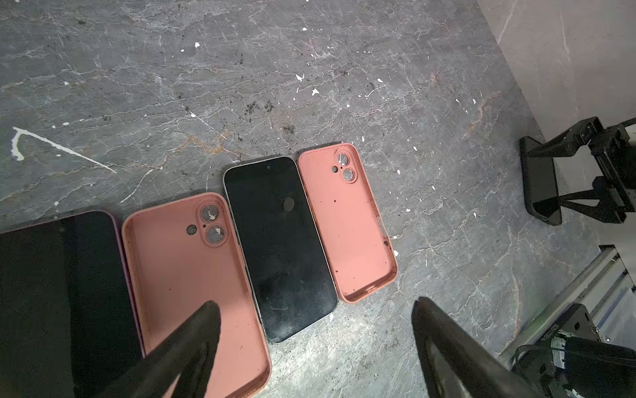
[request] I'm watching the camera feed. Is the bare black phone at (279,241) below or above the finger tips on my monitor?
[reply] Above
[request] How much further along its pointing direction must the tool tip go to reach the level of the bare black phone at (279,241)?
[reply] 4.0 inches
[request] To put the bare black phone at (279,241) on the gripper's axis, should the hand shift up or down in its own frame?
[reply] Down
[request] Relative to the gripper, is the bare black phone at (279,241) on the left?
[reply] Yes
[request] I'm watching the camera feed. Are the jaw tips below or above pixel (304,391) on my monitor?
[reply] Above
